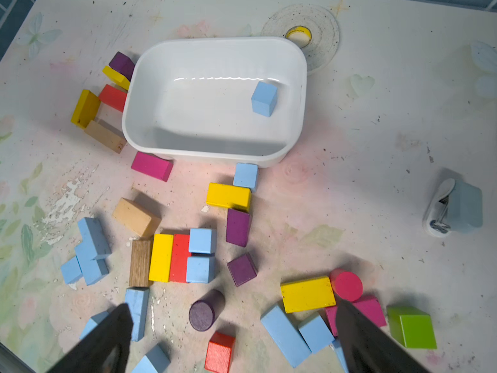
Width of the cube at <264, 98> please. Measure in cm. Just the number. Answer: 3.6
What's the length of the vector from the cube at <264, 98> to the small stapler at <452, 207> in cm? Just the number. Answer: 25.1
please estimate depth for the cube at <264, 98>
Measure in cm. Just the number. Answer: 31.2
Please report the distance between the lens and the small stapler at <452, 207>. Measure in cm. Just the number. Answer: 24.1
